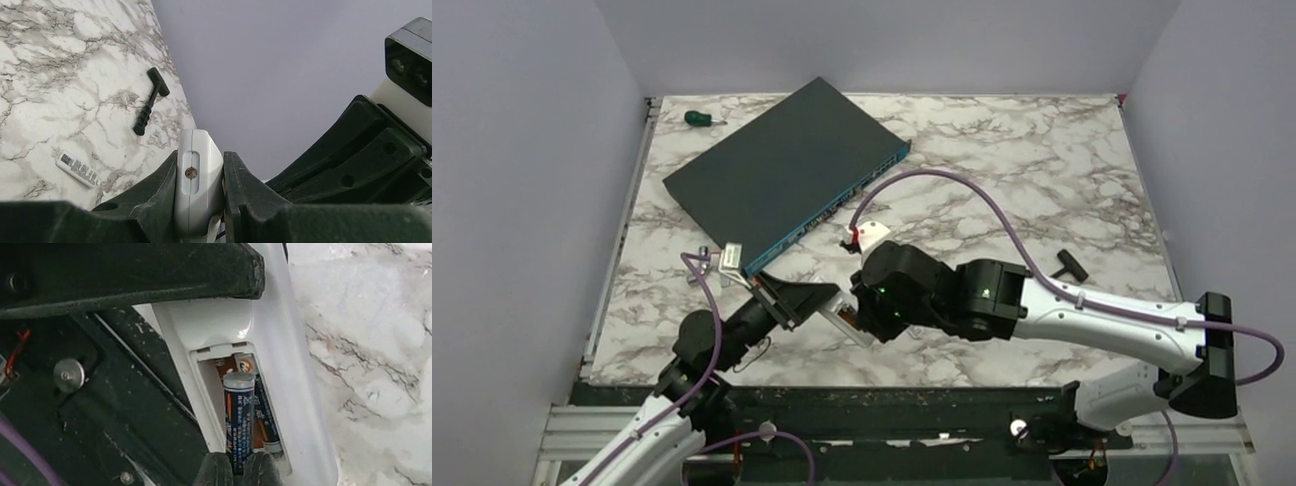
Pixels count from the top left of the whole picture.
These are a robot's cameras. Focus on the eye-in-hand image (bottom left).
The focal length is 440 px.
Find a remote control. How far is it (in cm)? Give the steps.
Position in the image: (304, 404)
Opposite edges: (170, 351), (300, 319)
Span in pixels = sqrt((300 - 170)**2 + (351 - 319)**2) = 134 px
Actual span ~ 4.7 cm
Distance from the camera = focal length * actual span / span in pixels = 440 * 4.7 / 134 = 15.4 cm
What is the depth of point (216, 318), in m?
0.142
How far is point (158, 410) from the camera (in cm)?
36.6
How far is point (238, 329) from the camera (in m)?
0.141
